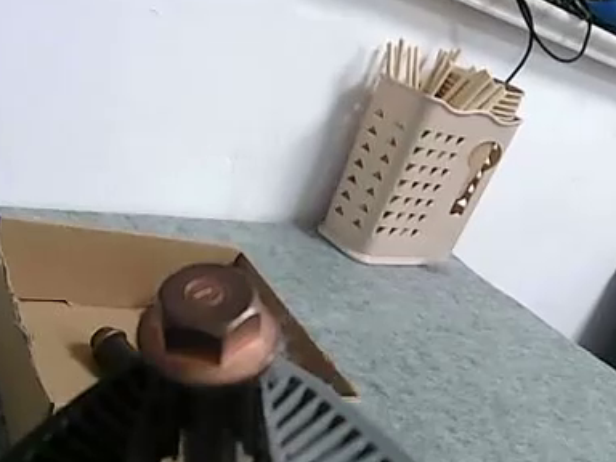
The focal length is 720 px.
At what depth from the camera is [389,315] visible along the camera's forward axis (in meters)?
0.591

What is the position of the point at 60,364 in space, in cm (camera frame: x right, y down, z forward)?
(-12.8, 6.9, 36.1)

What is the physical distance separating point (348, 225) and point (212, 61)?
213 mm

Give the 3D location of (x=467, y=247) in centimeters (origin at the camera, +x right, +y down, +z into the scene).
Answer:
(19.1, 2.1, 89.9)

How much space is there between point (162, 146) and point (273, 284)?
0.143 metres

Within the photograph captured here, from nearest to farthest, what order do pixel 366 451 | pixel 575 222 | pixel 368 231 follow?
pixel 366 451
pixel 368 231
pixel 575 222

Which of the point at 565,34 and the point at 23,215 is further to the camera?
the point at 565,34

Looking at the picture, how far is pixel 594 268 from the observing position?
45.01 inches

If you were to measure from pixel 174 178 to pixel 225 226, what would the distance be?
0.069 meters

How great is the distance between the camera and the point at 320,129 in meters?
0.679

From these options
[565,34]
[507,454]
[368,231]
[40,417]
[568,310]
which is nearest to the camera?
[40,417]

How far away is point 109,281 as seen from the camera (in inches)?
16.63

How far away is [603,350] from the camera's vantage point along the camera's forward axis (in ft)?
4.329

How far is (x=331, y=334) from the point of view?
0.520 m

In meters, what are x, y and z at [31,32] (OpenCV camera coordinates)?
(-0.182, -0.131, 0.466)

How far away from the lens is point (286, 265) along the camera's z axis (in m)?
0.608

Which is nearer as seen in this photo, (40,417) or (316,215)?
(40,417)

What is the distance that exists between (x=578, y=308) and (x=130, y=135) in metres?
0.859

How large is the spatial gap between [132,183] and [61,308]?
0.602 ft

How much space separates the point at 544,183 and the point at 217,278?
894 millimetres

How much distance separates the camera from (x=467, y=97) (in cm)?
72.8

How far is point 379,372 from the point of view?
1.620ft

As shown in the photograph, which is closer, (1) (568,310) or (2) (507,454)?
(2) (507,454)
